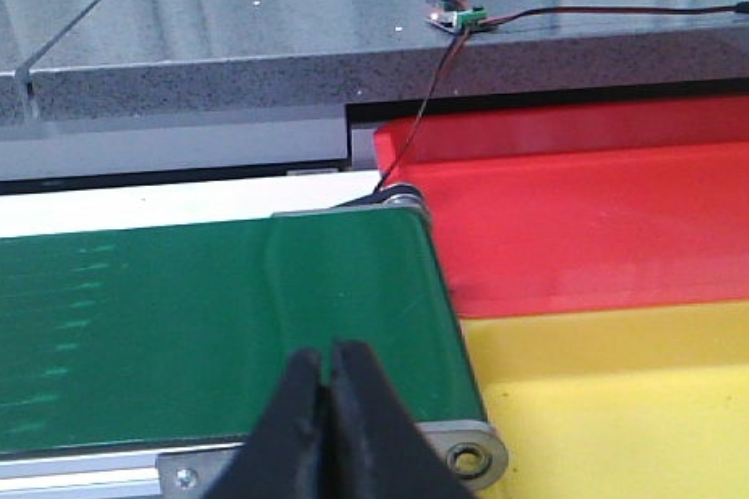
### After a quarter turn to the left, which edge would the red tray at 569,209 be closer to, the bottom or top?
top

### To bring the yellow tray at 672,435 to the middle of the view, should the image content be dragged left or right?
left

